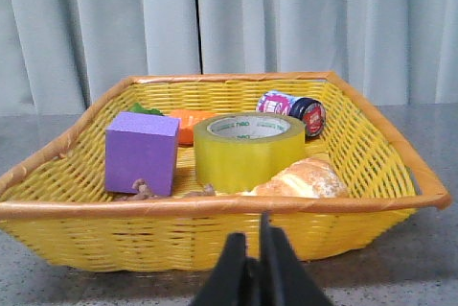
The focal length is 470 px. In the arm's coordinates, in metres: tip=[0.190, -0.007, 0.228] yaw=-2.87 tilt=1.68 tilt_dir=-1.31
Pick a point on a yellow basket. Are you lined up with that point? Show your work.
Yellow basket: at (59, 192)
Spot straight below the gripper: below the image
Gap right in the image ≈ -0.156 m
Gap up in the image ≈ 0.241 m
Image right, in the arm's axes = (cos(yaw), sin(yaw)) = (cos(-2.87), sin(-2.87)) = (-0.963, -0.268)
Image up, in the arm's axes = (-sin(yaw), cos(yaw)) = (0.268, -0.963)
Move = gap right × image right + gap up × image up = -0.156 × (-0.963, -0.268) + 0.241 × (0.268, -0.963) = (0.215, -0.190) m
Goal = tip + move = (0.190, -0.007) + (0.215, -0.190) = (0.405, -0.197) m
Distance to move = √(0.215² + (-0.190)²) = 0.287 m
Lined up (within 0.02 m)? 0.287 ≥ 0.02, so no
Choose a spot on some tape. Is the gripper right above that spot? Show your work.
Tape: at (248, 149)
Spot straight below the gripper: below the image
Gap right in the image ≈ -0.009 m
Gap up in the image ≈ 0.292 m
Image right, in the arm's axes = (cos(yaw), sin(yaw)) = (cos(-2.87), sin(-2.87)) = (-0.963, -0.268)
Image up, in the arm's axes = (-sin(yaw), cos(yaw)) = (0.268, -0.963)
Move = gap right × image right + gap up × image up = -0.009 × (-0.963, -0.268) + 0.292 × (0.268, -0.963) = (0.087, -0.279) m
Goal = tip + move = (0.190, -0.007) + (0.087, -0.279) = (0.277, -0.286) m
Distance to move = √(0.087² + (-0.279)²) = 0.292 m
Lined up (within 0.02 m)? 0.292 ≥ 0.02, so no
